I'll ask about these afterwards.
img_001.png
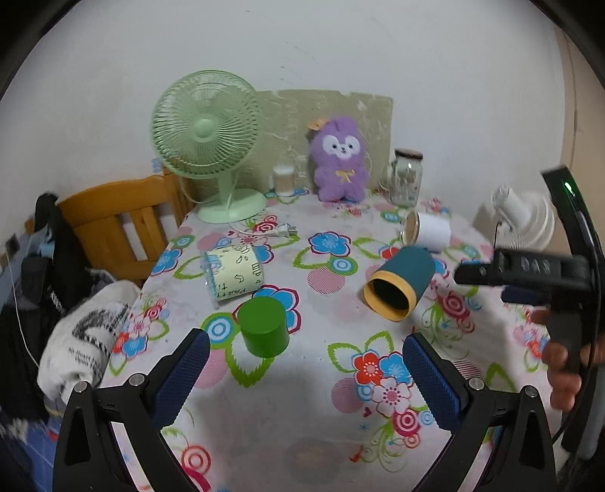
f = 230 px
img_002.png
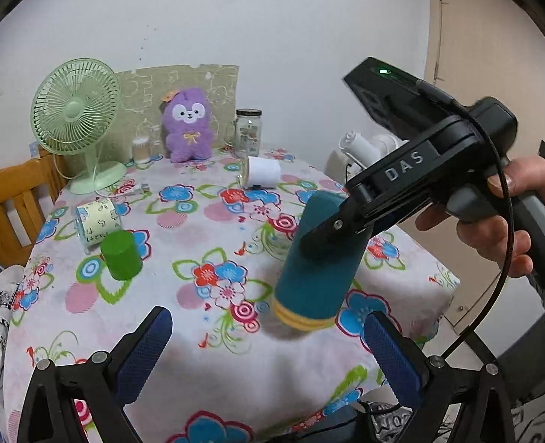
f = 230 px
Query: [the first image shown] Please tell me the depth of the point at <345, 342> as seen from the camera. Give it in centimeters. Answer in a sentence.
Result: The estimated depth of the point at <345, 342> from the camera is 24.9 cm.
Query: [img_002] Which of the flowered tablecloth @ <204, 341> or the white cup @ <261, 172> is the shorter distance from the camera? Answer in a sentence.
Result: In the depth comparison of the flowered tablecloth @ <204, 341> and the white cup @ <261, 172>, the closer one is the flowered tablecloth.
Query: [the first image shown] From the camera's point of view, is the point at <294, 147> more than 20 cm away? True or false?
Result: True
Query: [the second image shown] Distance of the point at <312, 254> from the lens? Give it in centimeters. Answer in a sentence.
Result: The range from the camera to the point at <312, 254> is 15.7 cm.
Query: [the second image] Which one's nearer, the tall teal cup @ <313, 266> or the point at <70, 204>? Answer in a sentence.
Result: Between the tall teal cup @ <313, 266> and the point at <70, 204>, the one that comes first in depth is the tall teal cup @ <313, 266>.
